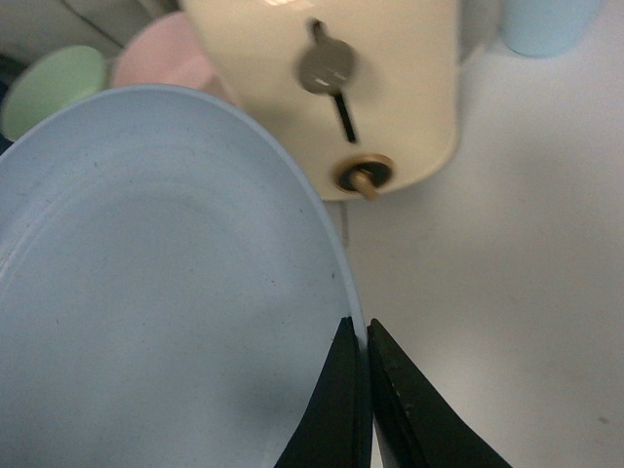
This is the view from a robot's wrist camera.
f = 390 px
> Tell me the distance from the viewpoint to the point at 551,292. Use metres. Round it. Digits only.
0.23
> Which is nearer to the camera, would you say: the point at 576,388 or the point at 359,80?
point at 359,80
> Is the distance from the camera to the point at 292,345 greater than the distance to the point at 443,80? Reply YES or NO.
NO
> Given the point at 116,276 and the point at 262,195, return the one closer to the camera.
point at 262,195
> How far is the point at 262,195 away from the point at 359,80? Use metres. Round it. Digits only.
0.08
